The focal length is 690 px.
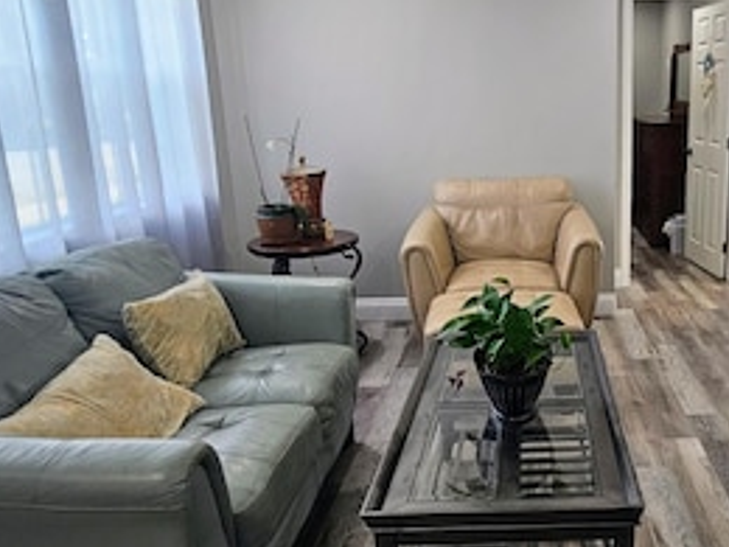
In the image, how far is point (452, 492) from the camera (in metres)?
1.60

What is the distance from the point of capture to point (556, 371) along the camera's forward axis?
7.05ft

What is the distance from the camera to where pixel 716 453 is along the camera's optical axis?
8.15 feet

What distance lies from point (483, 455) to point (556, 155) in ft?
9.27

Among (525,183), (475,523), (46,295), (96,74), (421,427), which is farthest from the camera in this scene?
(525,183)

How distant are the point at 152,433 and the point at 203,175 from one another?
227cm

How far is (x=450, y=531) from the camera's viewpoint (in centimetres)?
153

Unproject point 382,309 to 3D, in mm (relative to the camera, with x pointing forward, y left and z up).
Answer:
(4574, -161, -235)

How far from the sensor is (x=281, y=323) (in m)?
2.84

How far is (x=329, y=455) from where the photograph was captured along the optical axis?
8.00 feet

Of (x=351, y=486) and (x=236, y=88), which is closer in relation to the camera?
(x=351, y=486)

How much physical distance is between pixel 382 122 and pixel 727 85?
2411mm

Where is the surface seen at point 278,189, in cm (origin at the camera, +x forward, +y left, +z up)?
(465, 46, 52)

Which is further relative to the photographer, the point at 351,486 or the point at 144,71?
the point at 144,71

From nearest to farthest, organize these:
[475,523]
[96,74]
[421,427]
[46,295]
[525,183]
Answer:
[475,523] → [421,427] → [46,295] → [96,74] → [525,183]

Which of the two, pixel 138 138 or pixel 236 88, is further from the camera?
pixel 236 88

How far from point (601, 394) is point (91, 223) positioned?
85.9 inches

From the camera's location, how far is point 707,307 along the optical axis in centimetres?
421

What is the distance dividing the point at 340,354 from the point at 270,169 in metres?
2.17

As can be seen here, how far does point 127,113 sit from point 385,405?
1.70 metres

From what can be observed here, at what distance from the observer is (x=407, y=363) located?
12.4 ft

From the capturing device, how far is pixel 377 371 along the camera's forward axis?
371 centimetres

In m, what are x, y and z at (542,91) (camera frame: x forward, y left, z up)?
(4.08, -1.09, 1.11)
